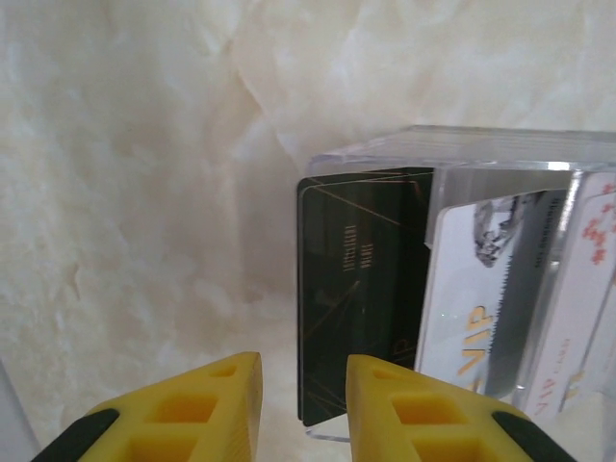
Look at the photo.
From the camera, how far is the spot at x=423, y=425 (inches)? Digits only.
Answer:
2.4
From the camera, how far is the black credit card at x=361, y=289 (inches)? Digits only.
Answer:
4.6
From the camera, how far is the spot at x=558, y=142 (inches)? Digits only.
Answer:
5.1
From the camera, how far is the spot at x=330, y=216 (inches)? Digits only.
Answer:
4.1
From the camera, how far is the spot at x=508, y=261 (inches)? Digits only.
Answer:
4.7
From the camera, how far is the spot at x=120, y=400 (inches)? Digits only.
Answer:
2.6
